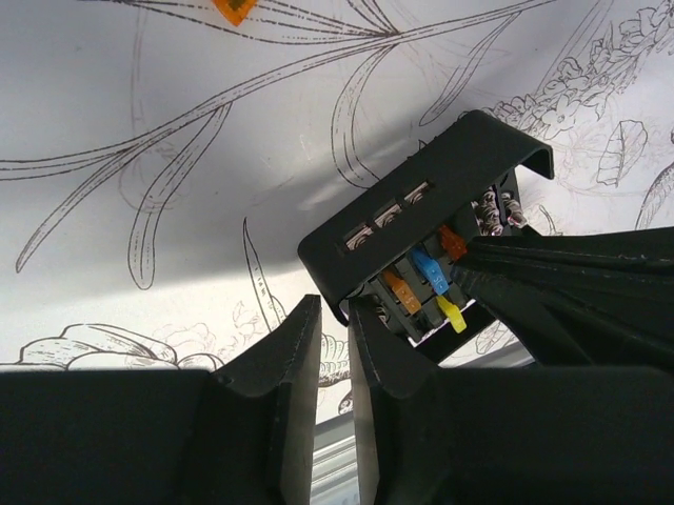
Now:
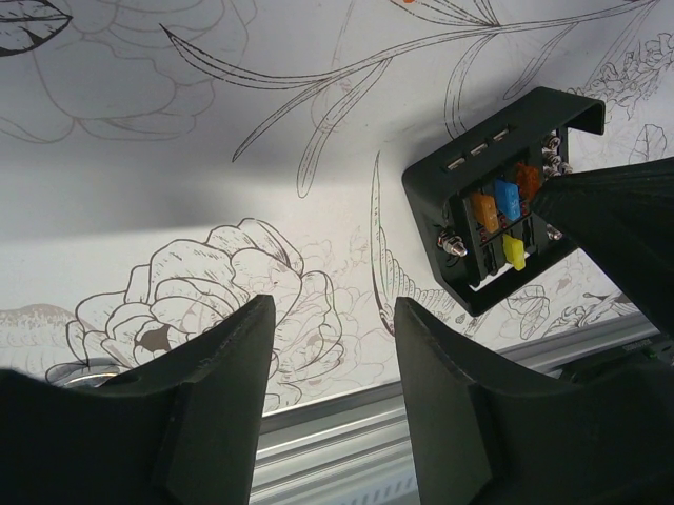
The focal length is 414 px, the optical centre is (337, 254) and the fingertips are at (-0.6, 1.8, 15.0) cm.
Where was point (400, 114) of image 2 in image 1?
[266, 170]
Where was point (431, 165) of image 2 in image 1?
[328, 240]
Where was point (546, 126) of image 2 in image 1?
[473, 187]
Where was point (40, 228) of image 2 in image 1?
out of view
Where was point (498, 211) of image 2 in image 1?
[423, 282]
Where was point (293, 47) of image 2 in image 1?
[54, 115]
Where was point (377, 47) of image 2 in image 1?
[203, 93]
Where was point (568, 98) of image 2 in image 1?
[504, 136]
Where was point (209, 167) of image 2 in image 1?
out of view
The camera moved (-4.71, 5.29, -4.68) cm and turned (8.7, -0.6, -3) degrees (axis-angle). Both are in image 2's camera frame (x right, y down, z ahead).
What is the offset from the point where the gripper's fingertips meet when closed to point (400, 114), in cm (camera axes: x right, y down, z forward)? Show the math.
Match in image 1: (266, 170)
Lens distortion: small
Corrected for the turn = (266, 170) rotated by (-8.7, 0.6, 3) degrees = (275, 231)
Parallax in x = 275 − 400 = -125 px
Pixels from centre = 275 − 337 = -62 px
Depth = (focal length × move right − pixels from centre × move ahead) ÷ parallax = (414 × (-4.71) − (-62) × (-4.68)) ÷ (-125) = (-1949.94 − 290.16) ÷ (-125) = -2240.1 ÷ (-125) = 17.9 cm
Right of the camera = (x − centre x) × depth ÷ focal length = (400 − 337) × 17.9 ÷ 414 = 2.7 cm
Down from the camera = (y − centre y) × depth ÷ focal length = (114 − 254) × 17.9 ÷ 414 = -6.1 cm
From the fingertips = (right, down, depth) − fingertips = (2.7, -6.1, 17.9) − (-0.6, 1.8, 15.0) = (3.3, -7.9, 2.9) cm
Between the fingers? no
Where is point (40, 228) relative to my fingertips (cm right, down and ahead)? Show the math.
Match in image 1: out of view, so can't triangulate
Depth ≈ 14.3 cm
Right of the camera = (x − centre x) × depth ÷ focal length = (40 − 337) × 14.3 ÷ 414 = -10.3 cm
Down from the camera = (y − centre y) × depth ÷ focal length = (228 − 254) × 14.3 ÷ 414 = -0.9 cm
From the fingertips = (right, down, depth) − fingertips = (-10.3, -0.9, 14.3) − (-0.6, 1.8, 15.0) = (-9.7, -2.7, -0.7) cm
Between the fingers? no
